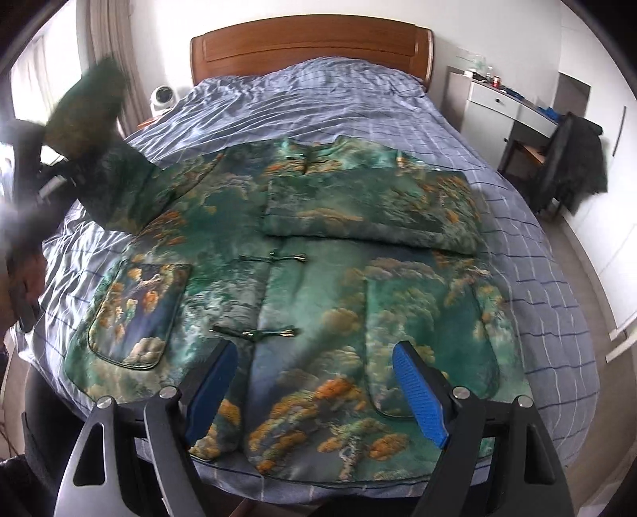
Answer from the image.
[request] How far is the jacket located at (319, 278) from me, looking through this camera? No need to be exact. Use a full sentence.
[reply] The photo places the jacket located at (319, 278) at a depth of 0.24 m.
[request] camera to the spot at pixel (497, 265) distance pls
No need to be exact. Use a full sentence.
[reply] The distance from the camera to the spot at pixel (497, 265) is 0.29 m.
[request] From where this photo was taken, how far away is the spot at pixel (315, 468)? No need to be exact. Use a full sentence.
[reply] The z-distance from the camera to the spot at pixel (315, 468) is 0.15 m.
